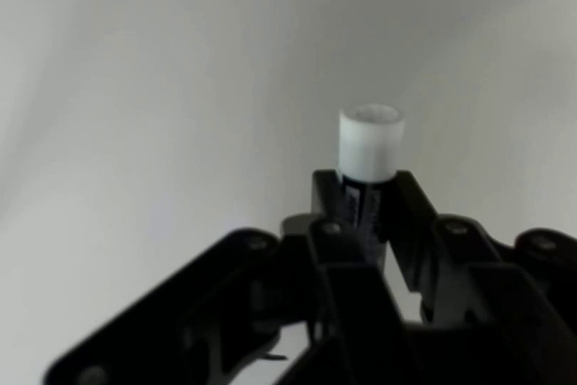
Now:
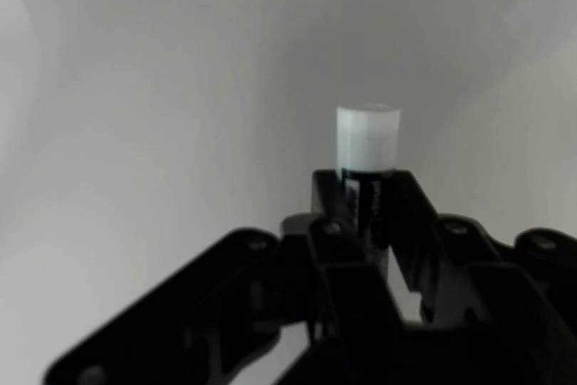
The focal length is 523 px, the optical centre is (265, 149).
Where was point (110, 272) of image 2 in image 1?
[76, 172]
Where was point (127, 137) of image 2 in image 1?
[98, 55]
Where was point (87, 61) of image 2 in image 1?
out of view
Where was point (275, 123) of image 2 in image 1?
[236, 51]
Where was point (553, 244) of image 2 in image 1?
on the gripper
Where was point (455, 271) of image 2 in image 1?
on the gripper
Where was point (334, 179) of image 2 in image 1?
on the gripper
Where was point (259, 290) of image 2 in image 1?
on the gripper
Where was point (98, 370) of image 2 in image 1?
on the gripper
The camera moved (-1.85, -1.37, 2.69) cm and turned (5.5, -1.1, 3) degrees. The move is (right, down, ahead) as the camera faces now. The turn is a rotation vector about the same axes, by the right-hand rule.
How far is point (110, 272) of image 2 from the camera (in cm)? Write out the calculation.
Match in image 1: (76, 172)
Lens distortion: small
Without the rotation = (76, 172) rotated by (-5.5, 1.1, -3) degrees = (88, 232)
Disparity in y = 232 - 272 = -40 px
Pixels from centre = 232 - 149 = 83 px
Depth = (focal length · move down - pixels from centre · move ahead) / disparity = (523 · (-1.37) - 83 · 2.69) / (-40) = (-716.51 - 223.27) / (-40) = -939.78 / (-40) = 23.5 cm
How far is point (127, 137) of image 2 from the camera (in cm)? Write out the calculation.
Match in image 1: (98, 55)
Lens distortion: small
Without the rotation = (98, 55) rotated by (-5.5, 1.1, -3) degrees = (108, 115)
Disparity in y = 115 - 137 = -22 px
Pixels from centre = 115 - 149 = -34 px
Depth = (focal length · move down - pixels from centre · move ahead) / disparity = (523 · (-1.37) - (-34) · 2.69) / (-22) = (-716.51 - (-91.46)) / (-22) = -625.05 / (-22) = 28.4 cm
